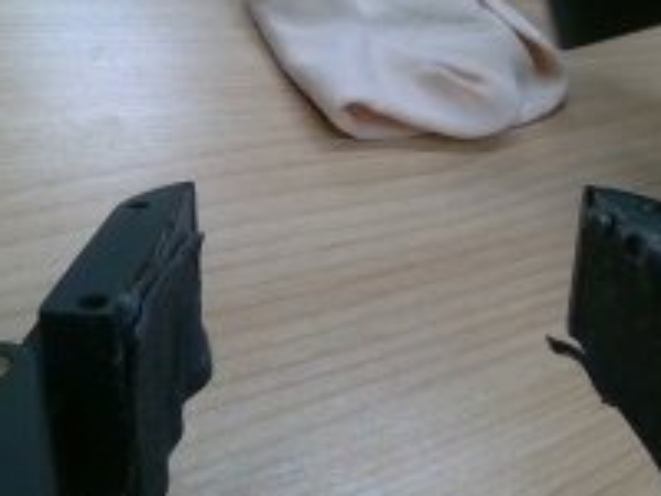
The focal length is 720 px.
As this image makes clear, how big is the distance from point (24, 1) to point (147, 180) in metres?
0.085

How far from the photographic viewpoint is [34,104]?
177 millimetres

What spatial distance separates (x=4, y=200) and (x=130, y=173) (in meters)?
0.029

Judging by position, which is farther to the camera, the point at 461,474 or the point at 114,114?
the point at 114,114

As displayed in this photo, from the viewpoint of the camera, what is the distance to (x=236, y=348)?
0.463ft

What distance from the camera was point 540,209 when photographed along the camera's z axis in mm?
200

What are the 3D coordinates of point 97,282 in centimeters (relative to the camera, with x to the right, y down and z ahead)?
(-2.4, 0.4, 7.2)

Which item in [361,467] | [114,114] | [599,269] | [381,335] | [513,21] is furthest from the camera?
[513,21]

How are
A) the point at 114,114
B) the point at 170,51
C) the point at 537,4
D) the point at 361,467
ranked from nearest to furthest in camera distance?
the point at 361,467 → the point at 114,114 → the point at 170,51 → the point at 537,4

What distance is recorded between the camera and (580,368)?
0.161m

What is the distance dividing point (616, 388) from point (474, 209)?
0.330 ft

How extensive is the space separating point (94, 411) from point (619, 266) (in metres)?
0.066

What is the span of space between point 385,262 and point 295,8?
9.6 centimetres

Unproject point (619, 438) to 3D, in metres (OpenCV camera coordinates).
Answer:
(0.060, 0.039, 0.150)

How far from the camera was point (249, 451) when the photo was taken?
0.126 meters

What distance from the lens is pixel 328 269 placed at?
16.3 cm

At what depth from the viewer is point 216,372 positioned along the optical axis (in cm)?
13.6

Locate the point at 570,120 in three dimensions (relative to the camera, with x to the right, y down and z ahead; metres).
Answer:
(0.080, -0.043, 0.240)

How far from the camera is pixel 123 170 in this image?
0.168 meters

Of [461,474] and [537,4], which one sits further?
[537,4]

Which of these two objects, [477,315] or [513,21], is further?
[513,21]

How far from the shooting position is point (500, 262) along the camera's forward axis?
179 mm

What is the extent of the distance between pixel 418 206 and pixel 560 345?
5.0 cm
